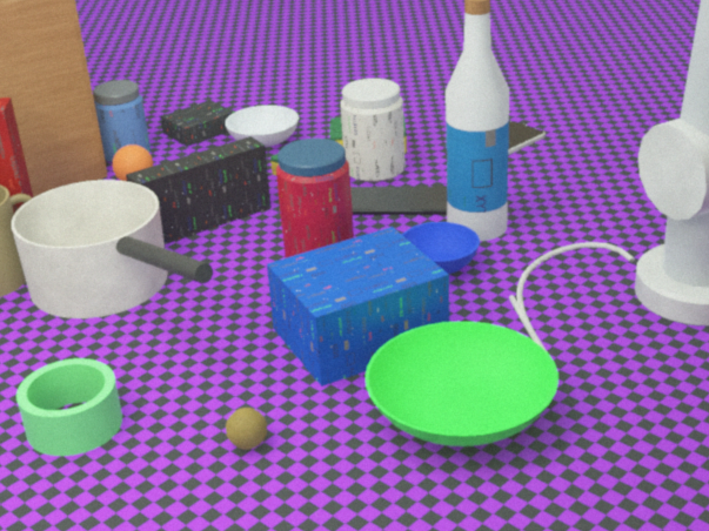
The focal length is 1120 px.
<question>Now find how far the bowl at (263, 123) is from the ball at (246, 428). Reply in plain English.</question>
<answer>The vector from the ball at (246, 428) to the bowl at (263, 123) has a length of 0.78 m.</answer>
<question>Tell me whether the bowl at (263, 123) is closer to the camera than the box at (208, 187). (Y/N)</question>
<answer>N</answer>
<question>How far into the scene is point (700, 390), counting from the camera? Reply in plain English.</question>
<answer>Along the camera's viewing axis, point (700, 390) is 1.12 m out.</answer>
